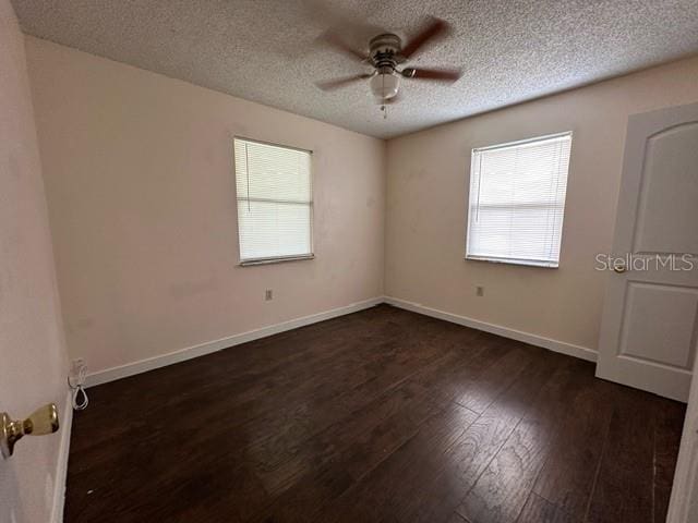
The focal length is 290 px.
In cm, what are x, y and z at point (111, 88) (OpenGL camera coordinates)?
(-177, 129, -215)

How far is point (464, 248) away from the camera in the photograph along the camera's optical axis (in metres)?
3.50

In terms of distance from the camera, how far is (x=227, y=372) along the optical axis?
2.47 metres

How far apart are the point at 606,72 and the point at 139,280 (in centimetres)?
412

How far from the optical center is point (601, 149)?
2.48m

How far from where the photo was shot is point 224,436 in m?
1.74

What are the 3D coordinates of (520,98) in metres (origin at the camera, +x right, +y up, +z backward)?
(1.65, 1.56, -2.76)

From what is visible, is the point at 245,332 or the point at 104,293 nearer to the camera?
the point at 104,293

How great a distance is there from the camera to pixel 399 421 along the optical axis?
1.87 meters

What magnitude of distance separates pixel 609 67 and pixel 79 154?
13.0ft

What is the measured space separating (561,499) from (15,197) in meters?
2.79

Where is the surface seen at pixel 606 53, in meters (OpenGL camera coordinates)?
(1.79, 1.45, -2.00)

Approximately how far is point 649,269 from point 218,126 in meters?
3.71

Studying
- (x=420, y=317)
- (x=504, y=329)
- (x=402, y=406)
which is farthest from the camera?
(x=420, y=317)

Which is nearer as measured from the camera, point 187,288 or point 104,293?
point 104,293

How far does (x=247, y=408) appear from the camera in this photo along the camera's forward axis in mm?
2006

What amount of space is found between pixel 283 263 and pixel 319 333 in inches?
36.0

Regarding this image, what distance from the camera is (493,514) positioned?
128 cm

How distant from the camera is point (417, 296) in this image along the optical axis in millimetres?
4078

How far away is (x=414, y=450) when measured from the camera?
5.36ft

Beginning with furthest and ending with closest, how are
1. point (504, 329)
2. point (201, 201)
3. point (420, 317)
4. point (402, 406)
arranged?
point (420, 317) → point (504, 329) → point (201, 201) → point (402, 406)

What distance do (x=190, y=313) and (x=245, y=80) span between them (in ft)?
6.95
